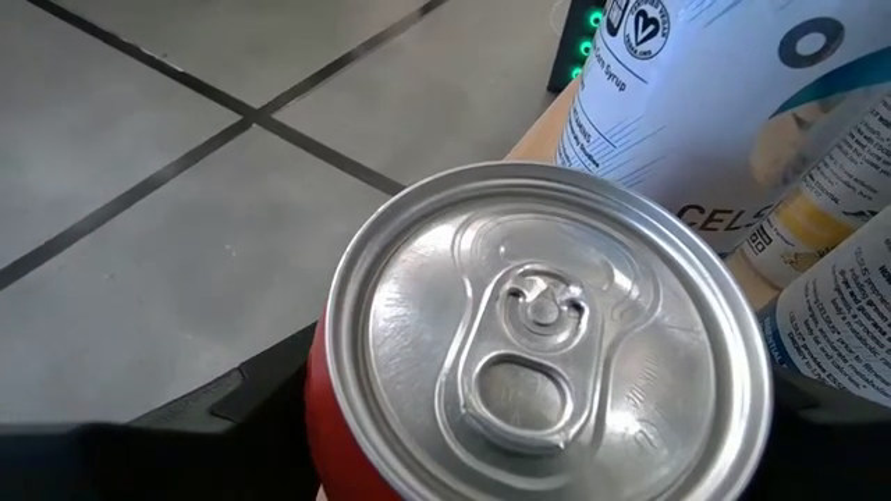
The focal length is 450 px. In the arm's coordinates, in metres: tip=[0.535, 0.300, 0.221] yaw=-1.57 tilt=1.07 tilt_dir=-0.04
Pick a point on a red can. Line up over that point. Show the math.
Red can: at (536, 334)
Going straight down, the gripper lands at: (490, 333)
Gap right in the image ≈ -0.001 m
Gap up in the image ≈ -0.025 m
Image right, in the arm's axes = (cos(yaw), sin(yaw)) = (cos(-1.57), sin(-1.57)) = (0.001, -1.000)
Image up, in the arm's axes = (-sin(yaw), cos(yaw)) = (1.000, 0.001)
Move = gap right × image right + gap up × image up = -0.001 × (0.001, -1.000) + (-0.025) × (1.000, 0.001) = (-0.025, 0.001) m
New position = tip + move = (0.535, 0.300) + (-0.025, 0.001) = (0.510, 0.301) m
Distance to move = √((-0.025)² + 0.001²) = 0.025 m
Lined up to begin with (within 0.02 m)? 0.025 ≥ 0.02, so no
